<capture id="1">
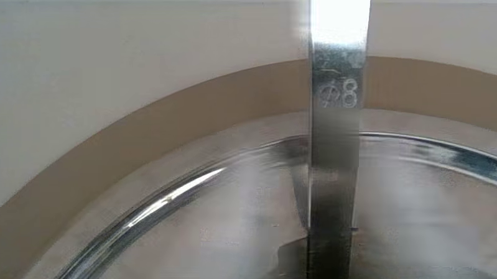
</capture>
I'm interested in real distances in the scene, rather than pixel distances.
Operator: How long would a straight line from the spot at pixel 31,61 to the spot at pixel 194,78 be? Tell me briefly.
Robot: Around 7.5 centimetres, point to point.
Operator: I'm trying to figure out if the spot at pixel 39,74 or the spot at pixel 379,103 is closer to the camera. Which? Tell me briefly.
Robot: The spot at pixel 379,103 sits closer.
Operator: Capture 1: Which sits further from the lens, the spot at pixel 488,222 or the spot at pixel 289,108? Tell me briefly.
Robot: I think the spot at pixel 289,108.
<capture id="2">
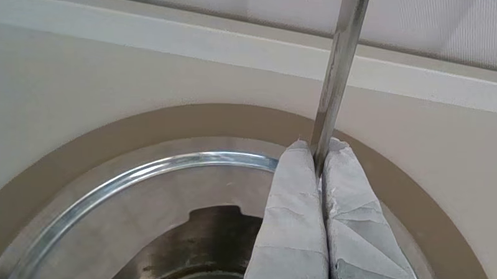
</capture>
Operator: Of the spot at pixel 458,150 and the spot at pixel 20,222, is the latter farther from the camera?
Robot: No.
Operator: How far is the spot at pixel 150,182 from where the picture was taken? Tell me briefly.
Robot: 25.1 centimetres from the camera.
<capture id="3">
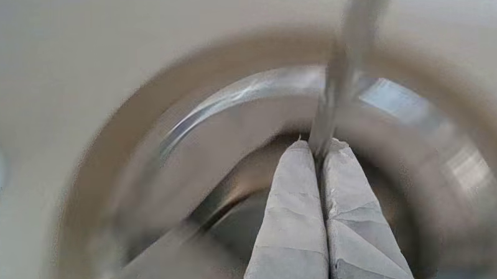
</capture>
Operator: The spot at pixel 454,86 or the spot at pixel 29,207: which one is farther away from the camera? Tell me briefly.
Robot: It's the spot at pixel 454,86.
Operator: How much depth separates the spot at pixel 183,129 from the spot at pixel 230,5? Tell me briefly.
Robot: Close to 5.8 centimetres.
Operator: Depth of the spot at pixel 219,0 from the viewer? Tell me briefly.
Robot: Maybe 33.2 centimetres.
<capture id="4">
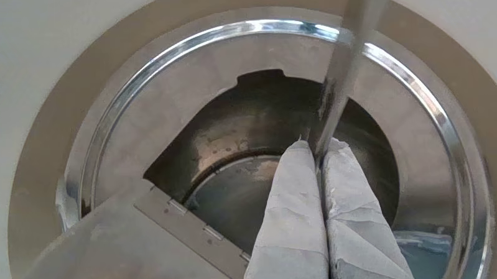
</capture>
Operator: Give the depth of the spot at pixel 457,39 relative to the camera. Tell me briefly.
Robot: Estimated at 28.8 centimetres.
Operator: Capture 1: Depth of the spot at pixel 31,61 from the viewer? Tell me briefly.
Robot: Maybe 19.4 centimetres.
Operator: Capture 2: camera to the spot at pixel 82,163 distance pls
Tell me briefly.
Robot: Somewhere near 25.3 centimetres.
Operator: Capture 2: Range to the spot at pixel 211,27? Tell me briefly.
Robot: Depth: 31.1 centimetres.
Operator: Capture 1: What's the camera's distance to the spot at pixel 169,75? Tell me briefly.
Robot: It's 18.4 centimetres away.
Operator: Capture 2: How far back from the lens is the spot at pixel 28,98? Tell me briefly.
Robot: About 28.1 centimetres from the camera.
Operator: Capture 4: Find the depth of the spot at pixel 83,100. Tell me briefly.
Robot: About 25.9 centimetres.
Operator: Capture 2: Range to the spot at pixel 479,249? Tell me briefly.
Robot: Estimated at 25.1 centimetres.
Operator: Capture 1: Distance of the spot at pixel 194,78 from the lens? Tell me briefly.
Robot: Somewhere near 18.2 centimetres.
